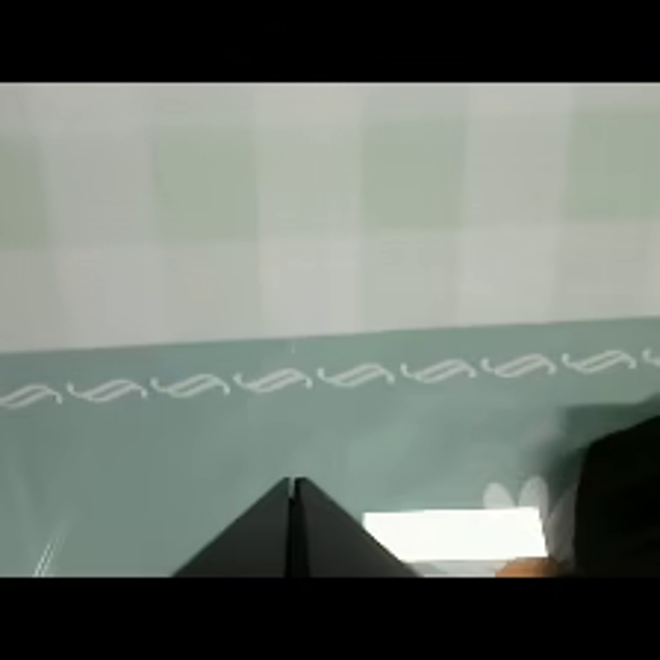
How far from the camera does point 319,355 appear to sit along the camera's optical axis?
306 mm

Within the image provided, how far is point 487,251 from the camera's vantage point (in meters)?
0.29

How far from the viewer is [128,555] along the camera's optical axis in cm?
33.8

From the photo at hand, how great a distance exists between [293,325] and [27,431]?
0.431 feet

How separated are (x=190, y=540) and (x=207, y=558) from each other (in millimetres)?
208

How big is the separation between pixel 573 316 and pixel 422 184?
0.308 feet

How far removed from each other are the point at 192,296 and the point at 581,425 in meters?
0.20

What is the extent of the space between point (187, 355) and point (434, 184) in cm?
12.9

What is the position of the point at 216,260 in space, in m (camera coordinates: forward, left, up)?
(0.287, 0.030, 0.045)

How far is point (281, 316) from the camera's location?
29.8cm

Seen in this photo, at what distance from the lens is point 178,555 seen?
34.0 centimetres

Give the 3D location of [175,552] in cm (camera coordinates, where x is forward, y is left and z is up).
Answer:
(33.9, 5.6, -9.3)

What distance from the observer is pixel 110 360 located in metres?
0.30

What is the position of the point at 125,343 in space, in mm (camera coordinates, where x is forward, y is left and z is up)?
(298, 71, 10)

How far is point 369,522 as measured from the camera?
1.113 feet

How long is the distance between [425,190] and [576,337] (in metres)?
0.10

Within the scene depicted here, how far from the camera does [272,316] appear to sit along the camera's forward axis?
29.8cm

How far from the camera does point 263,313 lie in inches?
11.69
